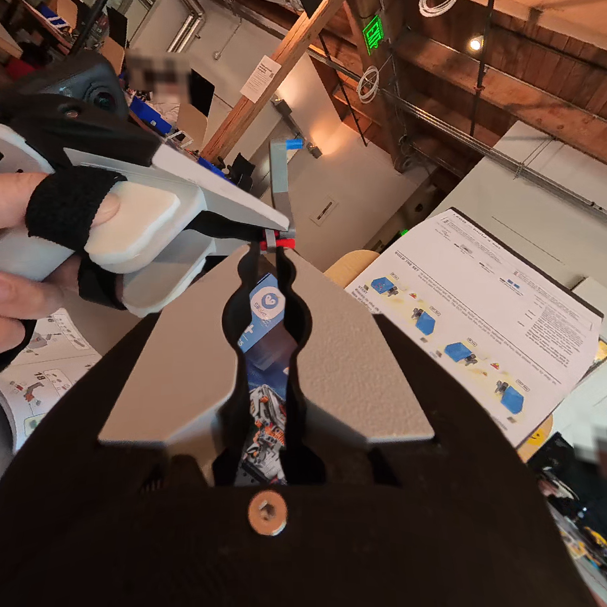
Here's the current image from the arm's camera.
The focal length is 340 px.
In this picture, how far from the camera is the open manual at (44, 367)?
I'd estimate 14in.
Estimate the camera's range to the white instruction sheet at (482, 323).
It's 19in away.
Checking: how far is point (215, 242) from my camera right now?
The camera is 7in from point (215, 242).
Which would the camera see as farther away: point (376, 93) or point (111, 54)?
Looks like point (376, 93).
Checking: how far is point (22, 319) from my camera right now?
It's 6in away.
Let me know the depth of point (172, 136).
It's 99in away.
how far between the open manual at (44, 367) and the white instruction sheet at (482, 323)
Straight line: 21in.
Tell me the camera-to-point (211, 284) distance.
Looks like 4in.
